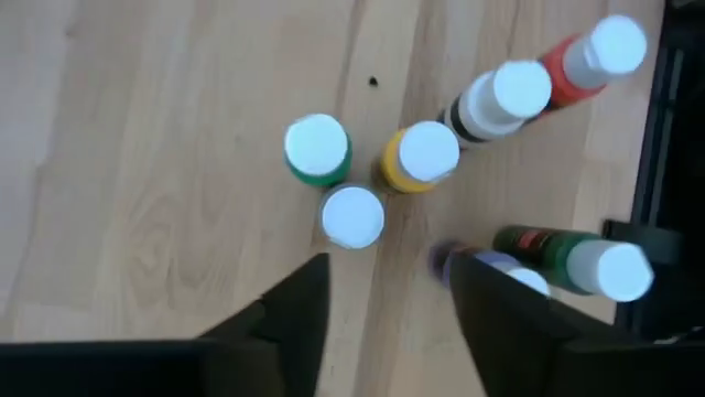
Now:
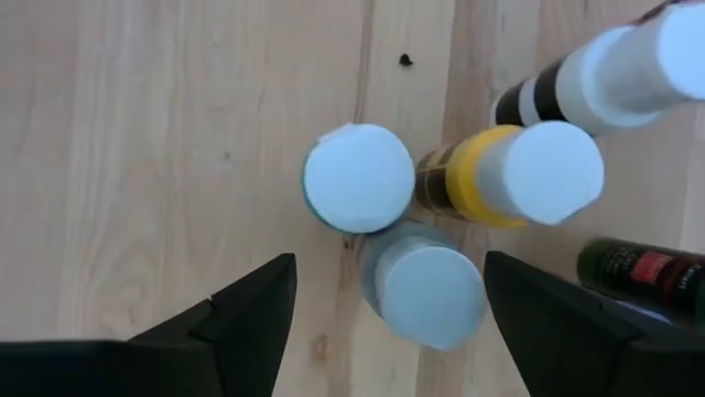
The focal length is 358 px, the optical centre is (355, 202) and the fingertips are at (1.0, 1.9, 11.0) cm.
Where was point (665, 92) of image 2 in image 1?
[506, 114]
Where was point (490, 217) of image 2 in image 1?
[401, 184]
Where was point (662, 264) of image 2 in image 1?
[534, 235]
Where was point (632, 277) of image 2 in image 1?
[518, 245]
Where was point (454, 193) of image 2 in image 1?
[383, 170]
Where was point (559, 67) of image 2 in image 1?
[462, 96]
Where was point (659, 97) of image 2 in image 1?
[506, 117]
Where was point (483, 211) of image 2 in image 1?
[399, 179]
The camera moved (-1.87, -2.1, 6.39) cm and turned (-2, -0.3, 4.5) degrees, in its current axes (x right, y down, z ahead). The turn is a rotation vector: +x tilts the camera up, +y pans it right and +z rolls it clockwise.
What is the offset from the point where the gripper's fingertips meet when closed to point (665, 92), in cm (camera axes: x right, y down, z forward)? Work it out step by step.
Match in image 1: (506, 114)
Lens distortion: small
With the camera's turn undone = (506, 114) rotated by (2, 0.3, -4.5) degrees = (502, 89)
Parallax in x = 502 - 665 = -163 px
Pixels from centre = 502 - 355 = 147 px
Depth = (focal length × move right - pixels from centre × move ahead) / parallax = (358 × (-1.87) - 147 × 6.39) / (-163) = (-669.46 - 939.33) / (-163) = -1608.79 / (-163) = 9.9 cm
Right of the camera ≈ 8.7 cm
Down from the camera ≈ -3.1 cm
From the fingertips = (right, down, depth) - fingertips = (8.7, -3.1, 9.9) - (1.0, 1.9, 11.0) = (7.7, -5.0, -1.1) cm
Between the fingers? no
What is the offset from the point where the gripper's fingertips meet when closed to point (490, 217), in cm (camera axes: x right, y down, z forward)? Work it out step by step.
Match in image 1: (401, 184)
Lens distortion: small
With the camera's turn undone = (401, 184) rotated by (2, 0.3, -4.5) degrees = (401, 168)
Parallax in x = 401 - 490 = -89 px
Pixels from centre = 401 - 355 = 46 px
Depth = (focal length × move right - pixels from centre × move ahead) / parallax = (358 × (-1.87) - 46 × 6.39) / (-89) = (-669.46 - 293.94) / (-89) = -963.4 / (-89) = 10.8 cm
Right of the camera = (x - centre x) × depth / focal length = (490 - 355) × 10.8 / 358 = 4.1 cm
Down from the camera = (y - centre y) × depth / focal length = (217 - 202) × 10.8 / 358 = 0.5 cm
From the fingertips = (right, down, depth) - fingertips = (4.1, 0.5, 10.8) - (1.0, 1.9, 11.0) = (3.1, -1.4, -0.2) cm
Between the fingers? maybe
